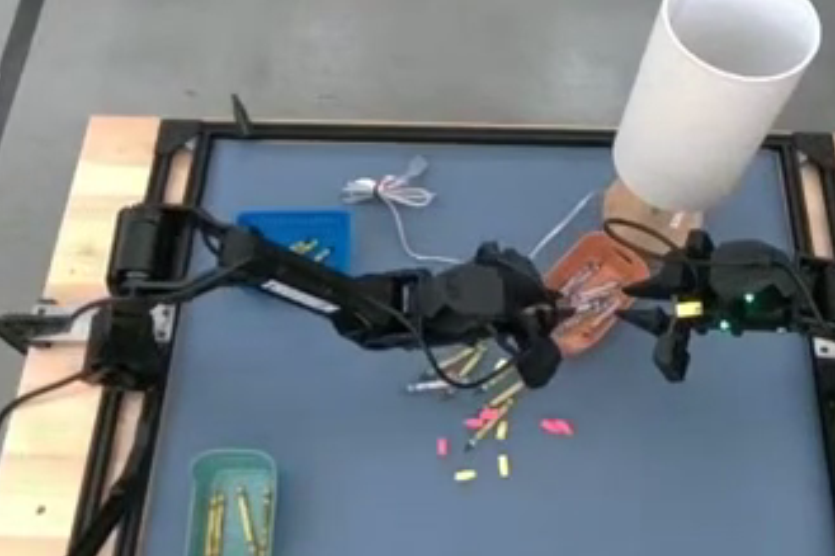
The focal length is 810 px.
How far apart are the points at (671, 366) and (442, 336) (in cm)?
24.9
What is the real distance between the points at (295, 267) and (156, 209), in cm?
13.6
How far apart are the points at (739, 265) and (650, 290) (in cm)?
17.9
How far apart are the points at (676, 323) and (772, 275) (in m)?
0.145
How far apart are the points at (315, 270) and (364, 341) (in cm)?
10.3
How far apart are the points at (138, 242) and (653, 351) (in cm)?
52.7
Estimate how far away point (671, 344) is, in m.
0.873
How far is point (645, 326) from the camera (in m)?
0.950
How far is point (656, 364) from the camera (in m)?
0.879
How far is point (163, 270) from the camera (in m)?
0.715
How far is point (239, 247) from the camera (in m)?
0.730
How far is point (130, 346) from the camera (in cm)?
90.1
